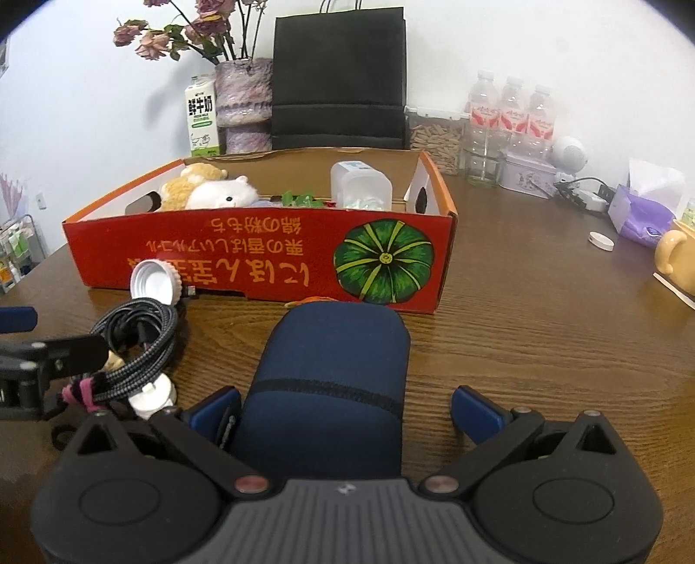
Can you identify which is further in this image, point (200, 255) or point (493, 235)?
point (493, 235)

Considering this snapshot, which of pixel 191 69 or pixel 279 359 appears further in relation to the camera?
pixel 191 69

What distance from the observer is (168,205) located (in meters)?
0.31

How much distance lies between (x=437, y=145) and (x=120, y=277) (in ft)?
1.77

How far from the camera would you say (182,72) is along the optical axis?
0.59m

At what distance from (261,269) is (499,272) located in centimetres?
20.1

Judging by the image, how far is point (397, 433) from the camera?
11.6cm

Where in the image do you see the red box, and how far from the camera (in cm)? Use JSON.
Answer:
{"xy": [260, 256], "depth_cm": 20.0}

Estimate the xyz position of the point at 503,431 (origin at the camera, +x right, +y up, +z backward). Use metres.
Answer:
(0.041, -0.031, -0.074)

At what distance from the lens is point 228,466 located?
6.1 cm

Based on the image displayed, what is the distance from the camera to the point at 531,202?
45.5 centimetres

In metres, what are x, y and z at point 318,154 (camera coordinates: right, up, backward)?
(-0.037, 0.196, -0.364)

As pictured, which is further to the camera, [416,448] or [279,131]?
[279,131]

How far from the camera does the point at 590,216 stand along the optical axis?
0.44 metres

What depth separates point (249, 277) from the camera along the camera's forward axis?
213mm

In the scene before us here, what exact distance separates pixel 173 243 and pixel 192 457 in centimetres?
18.3

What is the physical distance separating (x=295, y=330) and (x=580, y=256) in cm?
34.2

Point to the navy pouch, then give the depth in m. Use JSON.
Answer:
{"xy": [329, 382], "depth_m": 0.125}

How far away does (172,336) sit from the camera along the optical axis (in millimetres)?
173
